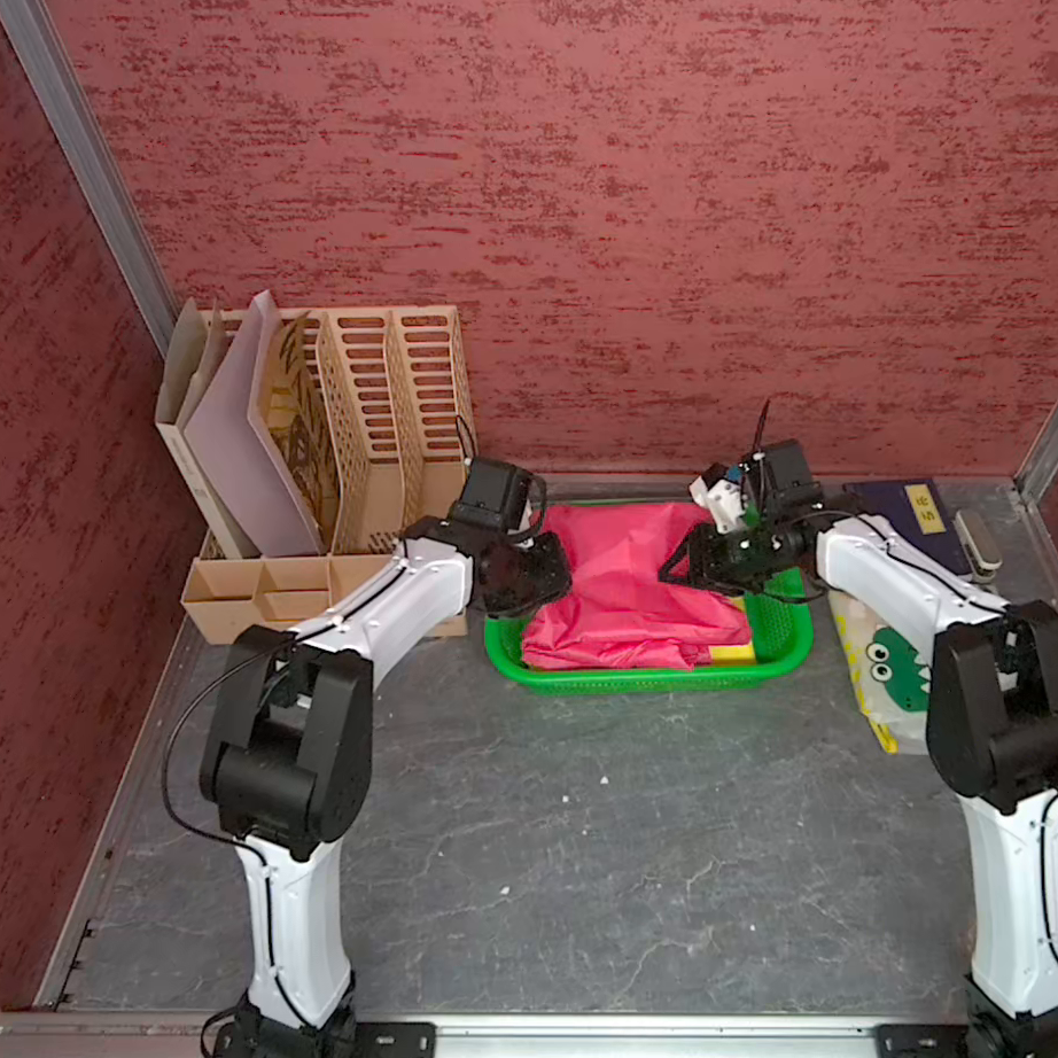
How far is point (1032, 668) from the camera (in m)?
0.619
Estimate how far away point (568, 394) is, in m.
1.155
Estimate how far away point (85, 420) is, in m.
0.904
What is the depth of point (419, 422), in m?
1.177
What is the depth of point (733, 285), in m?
1.015
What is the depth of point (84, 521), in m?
0.904
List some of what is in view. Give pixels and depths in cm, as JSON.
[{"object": "small grey white device", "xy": [974, 526], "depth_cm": 113.3}, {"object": "brown patterned book", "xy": [295, 410], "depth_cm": 102.7}, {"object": "lilac folder", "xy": [224, 435], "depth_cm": 94.7}]
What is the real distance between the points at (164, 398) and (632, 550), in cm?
53.5
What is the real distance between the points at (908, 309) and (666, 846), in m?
0.717
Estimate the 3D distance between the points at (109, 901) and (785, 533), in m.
0.778
